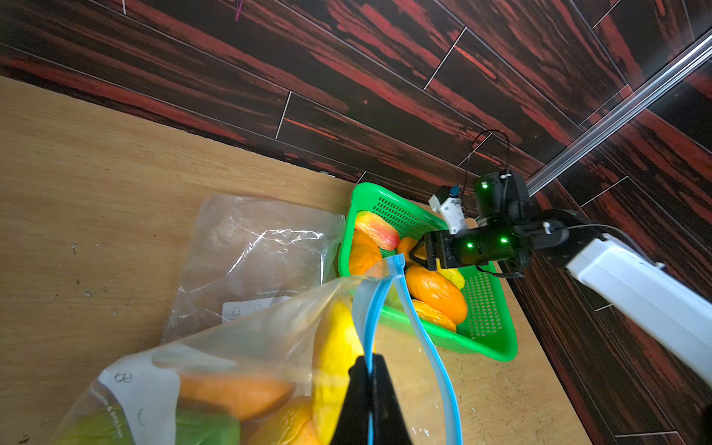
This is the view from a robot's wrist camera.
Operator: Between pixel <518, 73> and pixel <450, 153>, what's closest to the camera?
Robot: pixel <518, 73>
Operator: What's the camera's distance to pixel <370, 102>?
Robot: around 0.492 metres
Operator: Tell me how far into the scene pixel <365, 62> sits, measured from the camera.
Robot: around 0.432 metres
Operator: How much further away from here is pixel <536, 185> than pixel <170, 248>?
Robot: around 0.429 metres
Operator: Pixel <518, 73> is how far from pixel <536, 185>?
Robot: around 0.390 metres
